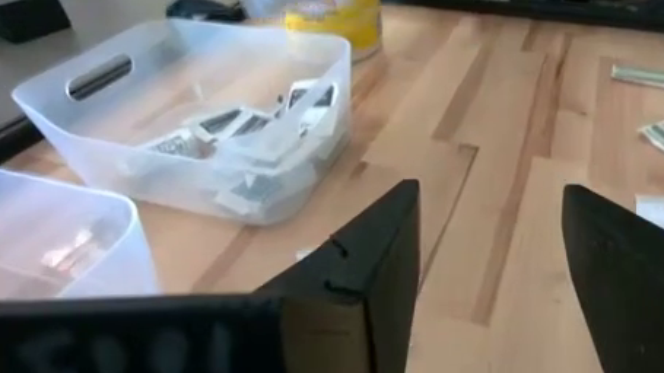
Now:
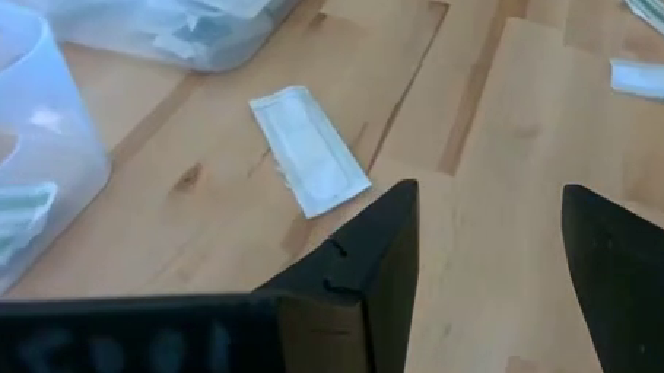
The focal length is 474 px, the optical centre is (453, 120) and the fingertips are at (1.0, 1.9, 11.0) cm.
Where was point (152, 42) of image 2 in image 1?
[213, 200]
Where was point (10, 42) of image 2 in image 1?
[105, 229]
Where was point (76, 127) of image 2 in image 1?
[145, 289]
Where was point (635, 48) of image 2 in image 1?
[659, 182]
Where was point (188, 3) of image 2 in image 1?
[247, 163]
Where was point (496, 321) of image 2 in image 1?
out of view
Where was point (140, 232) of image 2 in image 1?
out of view
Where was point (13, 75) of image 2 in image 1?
[107, 261]
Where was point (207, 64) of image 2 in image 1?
[261, 220]
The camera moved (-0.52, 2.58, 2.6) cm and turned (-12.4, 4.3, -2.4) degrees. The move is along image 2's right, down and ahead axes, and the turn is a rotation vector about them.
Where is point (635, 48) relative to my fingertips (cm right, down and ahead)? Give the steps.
Match in image 1: (659, 182)
Lens distortion: small
Without the rotation = (659, 182) rotated by (12.4, -4.3, 2.4) degrees = (616, 86)
Disparity in y = 86 - 48 = 38 px
Pixels from centre = 86 - 120 = -34 px
Depth = (focal length * move down - pixels from centre * move ahead) / disparity = (474 * 2.58 - (-34) * 2.6) / 38 = (1222.92 - (-88.4)) / 38 = 1311.32 / 38 = 34.5 cm
Right of the camera = (x - centre x) * depth / focal length = (635 - 453) * 34.5 / 474 = 13.2 cm
Down from the camera = (y - centre y) * depth / focal length = (48 - 120) * 34.5 / 474 = -5.2 cm
From the fingertips = (right, down, depth) - fingertips = (13.2, -5.2, 34.5) - (1.0, 1.9, 11.0) = (12.2, -7.1, 23.5) cm
Between the fingers? no
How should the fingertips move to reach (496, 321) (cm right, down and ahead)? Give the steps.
Match in image 1: out of view, so can't triangulate
Depth: about 19.9 cm
Right of the camera = (x - centre x) * depth / focal length = (496 - 453) * 19.9 / 474 = 1.8 cm
Down from the camera = (y - centre y) * depth / focal length = (321 - 120) * 19.9 / 474 = 8.4 cm
From the fingertips = (right, down, depth) - fingertips = (1.8, 8.4, 19.9) - (1.0, 1.9, 11.0) = (0.8, 6.5, 8.9) cm
Between the fingers? no
